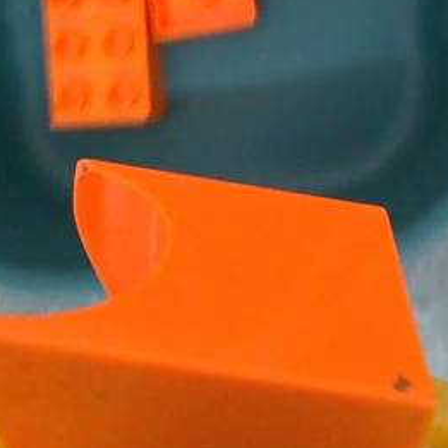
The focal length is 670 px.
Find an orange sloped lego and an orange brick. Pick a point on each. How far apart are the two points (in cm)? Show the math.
Orange sloped lego: at (236, 407), depth ≈ 5.6 cm
Orange brick: at (102, 60), depth ≈ 20.7 cm
Difference across the image ≈ 6.4 cm
Depth difference = 20.7 - 5.6 = 15.1 cm
Total distance = √(difference across the image² + depth difference²) = √(6.4² + 15.1²) = 16.4 cm
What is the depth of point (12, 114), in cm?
21.4
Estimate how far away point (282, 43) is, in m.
0.217
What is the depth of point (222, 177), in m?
0.222
